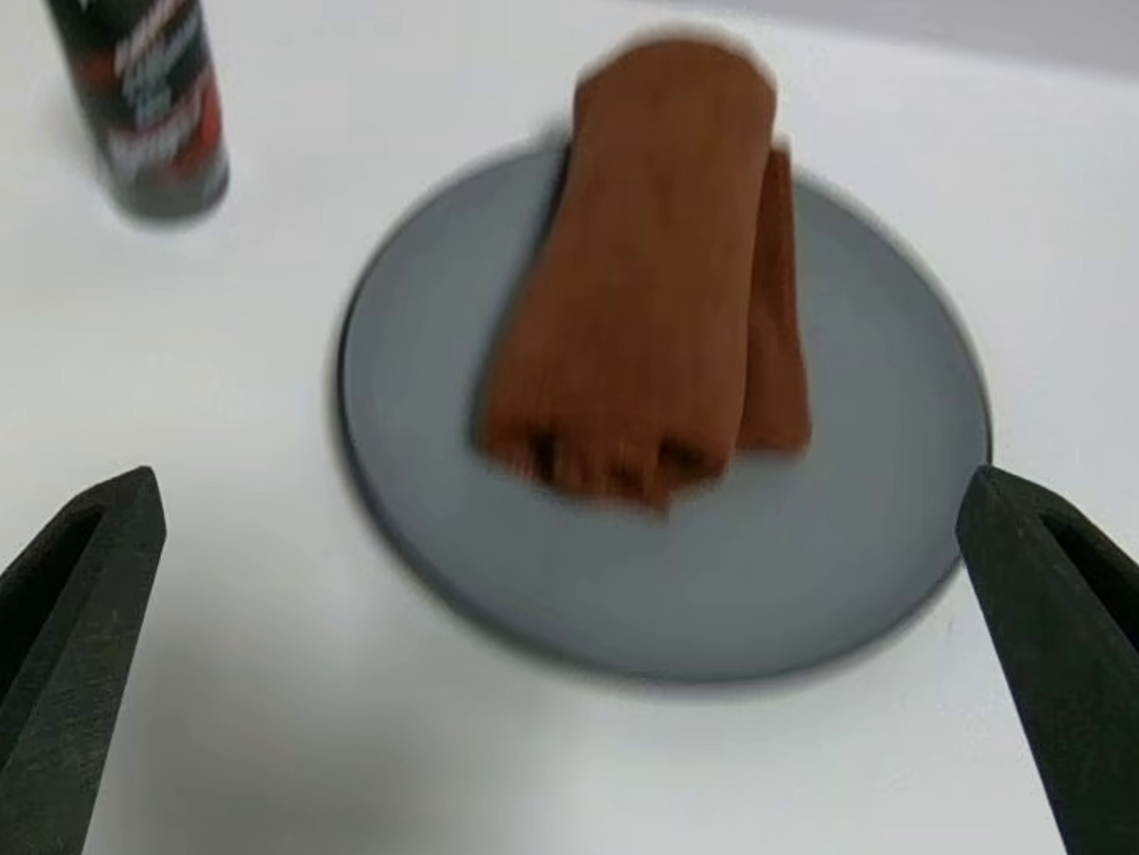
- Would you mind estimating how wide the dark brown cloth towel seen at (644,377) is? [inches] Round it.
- The dark brown cloth towel seen at (644,377): about 4 inches.
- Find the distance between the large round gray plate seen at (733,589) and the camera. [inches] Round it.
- 14 inches or so.
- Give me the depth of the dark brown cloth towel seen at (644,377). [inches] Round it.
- Somewhere near 13 inches.
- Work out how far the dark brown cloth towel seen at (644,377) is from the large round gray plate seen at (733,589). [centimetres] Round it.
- Estimated: 8 centimetres.
